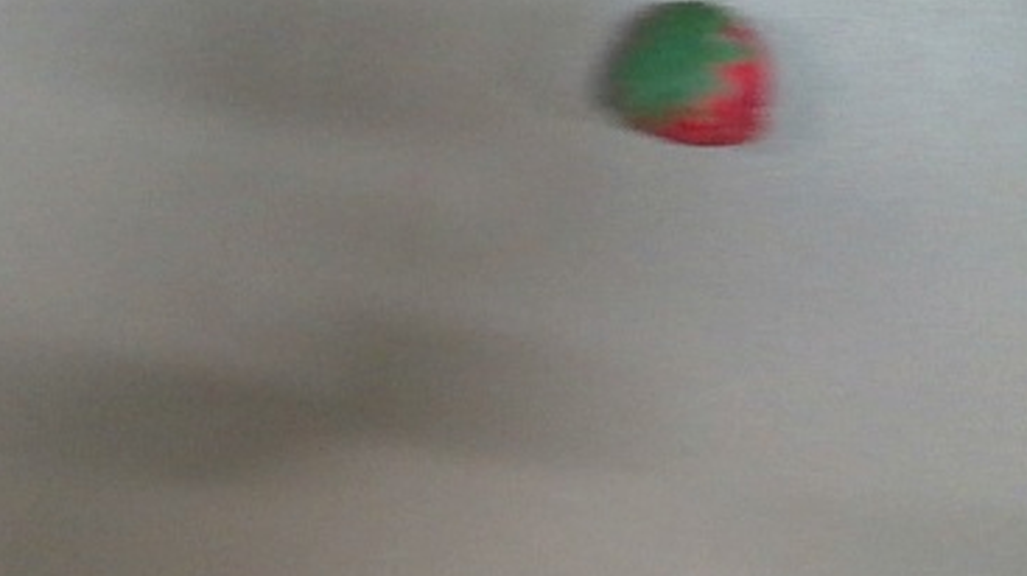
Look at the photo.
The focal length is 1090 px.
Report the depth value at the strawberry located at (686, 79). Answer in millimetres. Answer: 231 mm, roughly.
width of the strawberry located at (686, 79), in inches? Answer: roughly 1.4 in
